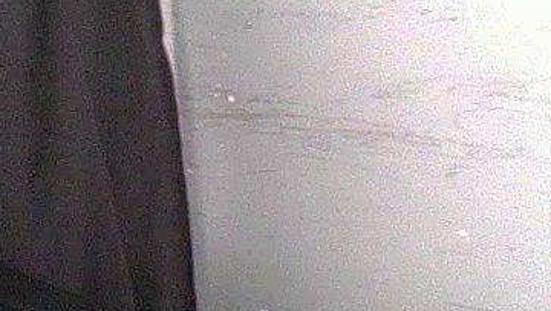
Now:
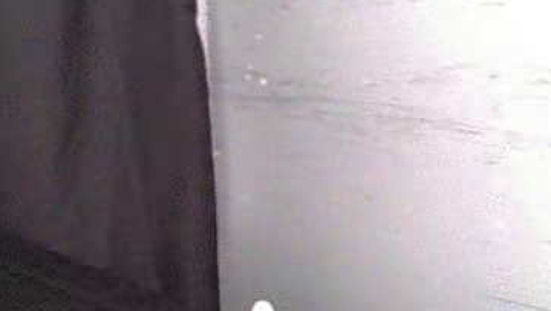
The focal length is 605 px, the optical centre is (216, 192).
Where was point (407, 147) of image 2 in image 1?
[372, 161]
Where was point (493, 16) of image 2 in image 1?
[448, 31]
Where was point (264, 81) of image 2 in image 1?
[231, 99]
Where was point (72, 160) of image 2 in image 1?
[43, 182]
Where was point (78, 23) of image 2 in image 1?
[45, 47]
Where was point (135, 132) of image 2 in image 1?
[106, 152]
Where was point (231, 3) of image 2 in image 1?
[197, 23]
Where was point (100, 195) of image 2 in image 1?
[72, 216]
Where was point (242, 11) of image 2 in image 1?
[207, 30]
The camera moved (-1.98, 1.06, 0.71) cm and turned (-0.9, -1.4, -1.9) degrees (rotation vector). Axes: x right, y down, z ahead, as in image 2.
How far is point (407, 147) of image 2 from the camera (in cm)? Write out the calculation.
In image 1: (372, 161)
Lens distortion: small
Corrected for the turn = (372, 161) rotated by (0.9, 1.4, 1.9) degrees = (389, 157)
Shift in x = 389 − 407 = -18 px
Pixels from centre = 389 − 216 = 173 px
Depth = (focal length × move right − pixels from centre × move ahead) / shift = (605 × (-1.98) − 173 × 0.71) / (-18) = (-1197.9 − 122.83) / (-18) = -1320.73 / (-18) = 73.4 cm
